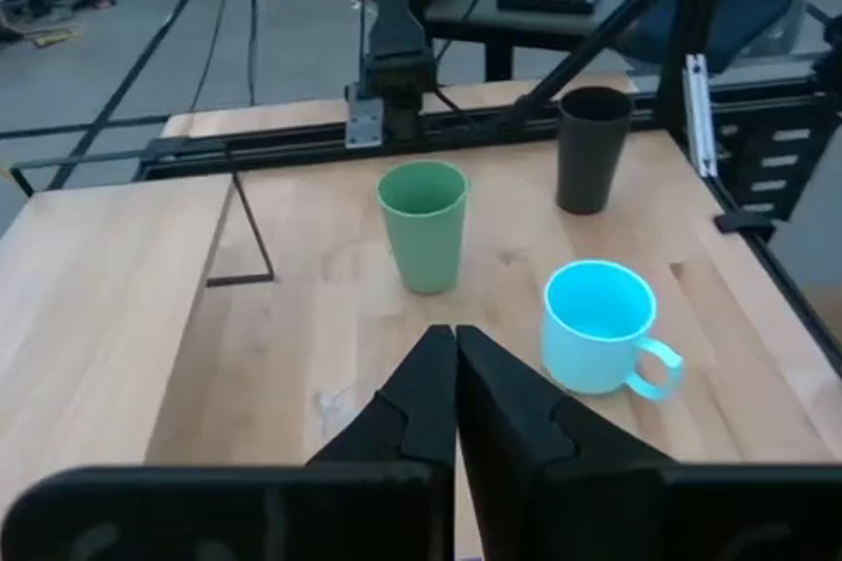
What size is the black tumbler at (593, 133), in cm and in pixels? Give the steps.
True size ≈ 13.9 cm
Edges: (590, 212), (596, 87)
Size in pixels = √((596 - 590)² + (212 - 87)²) = 125 px
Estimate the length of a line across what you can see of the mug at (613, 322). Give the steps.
True size ≈ 10.7 cm
Edges: (609, 391), (617, 264)
Size in pixels = √((617 - 609)² + (391 - 264)²) = 127 px
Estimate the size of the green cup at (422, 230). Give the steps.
True size ≈ 13.5 cm
Edges: (422, 162), (422, 294)
Size in pixels = 294 - 162 = 132 px
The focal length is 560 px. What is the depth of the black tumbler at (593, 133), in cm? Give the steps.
Depth = focal length · true size / size in pixels = 560 · 13.9 / 125 = 62.3 cm
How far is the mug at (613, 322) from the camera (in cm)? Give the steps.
Depth = focal length · true size / size in pixels = 560 · 10.7 / 127 = 47.2 cm
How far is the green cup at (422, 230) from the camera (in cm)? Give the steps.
Depth = focal length · true size / size in pixels = 560 · 13.5 / 132 = 57.3 cm
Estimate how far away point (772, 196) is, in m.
0.830
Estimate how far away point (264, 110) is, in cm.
89.1
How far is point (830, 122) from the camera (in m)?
0.760
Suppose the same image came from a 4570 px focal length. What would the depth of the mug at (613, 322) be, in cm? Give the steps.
Depth = focal length · true size / size in pixels = 4570 · 10.7 / 127 = 385.0 cm
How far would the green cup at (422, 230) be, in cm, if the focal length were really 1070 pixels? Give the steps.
Depth = focal length · true size / size in pixels = 1070 · 13.5 / 132 = 109.4 cm
